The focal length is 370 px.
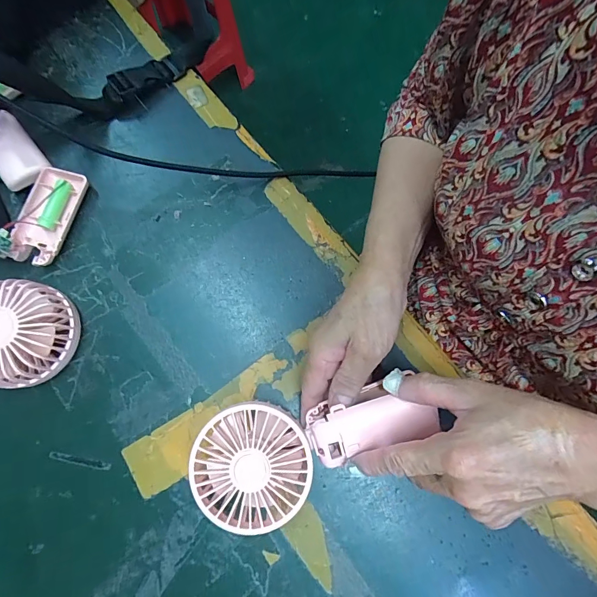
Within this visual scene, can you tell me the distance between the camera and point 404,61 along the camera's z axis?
1.599m

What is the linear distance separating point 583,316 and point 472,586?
8.92 inches

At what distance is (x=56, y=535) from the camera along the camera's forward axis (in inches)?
11.63

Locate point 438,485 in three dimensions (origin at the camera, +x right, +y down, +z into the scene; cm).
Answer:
(8.6, 11.5, 23.6)

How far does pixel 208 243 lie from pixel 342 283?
0.133 metres

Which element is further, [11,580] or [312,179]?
[312,179]

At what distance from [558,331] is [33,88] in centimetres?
46.6

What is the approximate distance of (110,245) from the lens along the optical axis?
0.350m

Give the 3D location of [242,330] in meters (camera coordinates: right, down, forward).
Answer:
(-0.051, 0.028, 0.336)

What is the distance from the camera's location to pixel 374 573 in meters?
0.295

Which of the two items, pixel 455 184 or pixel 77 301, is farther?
pixel 77 301

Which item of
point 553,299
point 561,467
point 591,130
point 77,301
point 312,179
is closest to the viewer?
point 591,130

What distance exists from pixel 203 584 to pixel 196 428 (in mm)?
112

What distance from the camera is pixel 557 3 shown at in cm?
17.5

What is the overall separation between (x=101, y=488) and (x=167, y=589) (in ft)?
0.298

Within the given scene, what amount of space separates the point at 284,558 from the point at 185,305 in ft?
0.723

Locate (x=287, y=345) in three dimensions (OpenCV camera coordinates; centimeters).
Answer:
(-1.0, 4.1, 33.3)

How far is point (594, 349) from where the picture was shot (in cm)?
22.8

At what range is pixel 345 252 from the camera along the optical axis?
0.355m

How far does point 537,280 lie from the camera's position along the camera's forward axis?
23.6 cm

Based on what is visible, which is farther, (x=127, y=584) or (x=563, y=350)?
(x=127, y=584)

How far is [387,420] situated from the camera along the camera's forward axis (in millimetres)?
271

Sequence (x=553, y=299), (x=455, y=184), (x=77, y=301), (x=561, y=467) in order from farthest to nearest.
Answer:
(x=77, y=301), (x=455, y=184), (x=553, y=299), (x=561, y=467)
